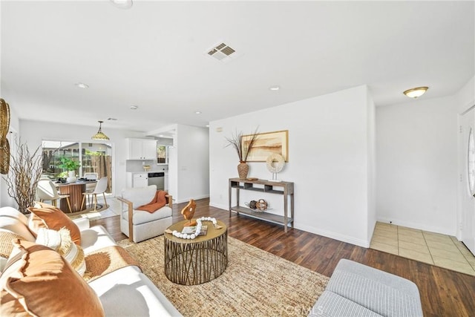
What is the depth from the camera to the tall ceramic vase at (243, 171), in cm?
422.3
